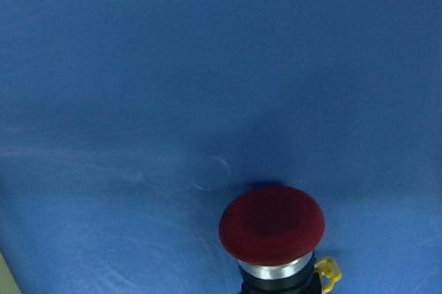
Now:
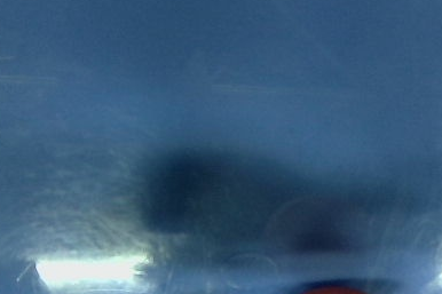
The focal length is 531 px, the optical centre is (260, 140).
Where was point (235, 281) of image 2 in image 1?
[199, 183]
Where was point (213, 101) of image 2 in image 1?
[174, 24]
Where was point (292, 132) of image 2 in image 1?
[228, 48]
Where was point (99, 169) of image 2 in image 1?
[99, 81]
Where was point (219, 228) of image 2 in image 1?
[184, 131]
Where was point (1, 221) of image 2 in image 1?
[30, 128]
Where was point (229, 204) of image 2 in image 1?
[190, 110]
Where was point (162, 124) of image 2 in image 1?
[141, 43]
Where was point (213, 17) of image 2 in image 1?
out of view
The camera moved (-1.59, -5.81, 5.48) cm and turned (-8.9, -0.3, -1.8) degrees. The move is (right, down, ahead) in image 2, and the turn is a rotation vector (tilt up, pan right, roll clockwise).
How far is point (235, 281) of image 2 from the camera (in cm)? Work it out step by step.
Same point in image 1: (199, 183)
Lens distortion: small
With the camera's turn undone = (199, 183) rotated by (8.9, 0.3, 1.8) degrees = (202, 98)
Shift in y = 98 − 281 = -183 px
Pixels from centre = 98 − 140 = -42 px
Depth = (focal length × move down − pixels from centre × move ahead) ÷ shift = (531 × (-5.81) − (-42) × 5.48) ÷ (-183) = (-3085.11 − (-230.16)) ÷ (-183) = -2854.95 ÷ (-183) = 15.6 cm
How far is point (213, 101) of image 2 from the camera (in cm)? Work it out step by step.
Same point in image 1: (174, 24)
Lens distortion: small
With the camera's turn undone = (174, 24) rotated by (8.9, 0.3, 1.8) degrees = (178, -69)
Shift in y = -69 − 101 = -170 px
Pixels from centre = -69 − 140 = -209 px
Depth = (focal length × move down − pixels from centre × move ahead) ÷ shift = (531 × (-5.81) − (-209) × 5.48) ÷ (-170) = (-3085.11 − (-1145.32)) ÷ (-170) = -1939.79 ÷ (-170) = 11.4 cm
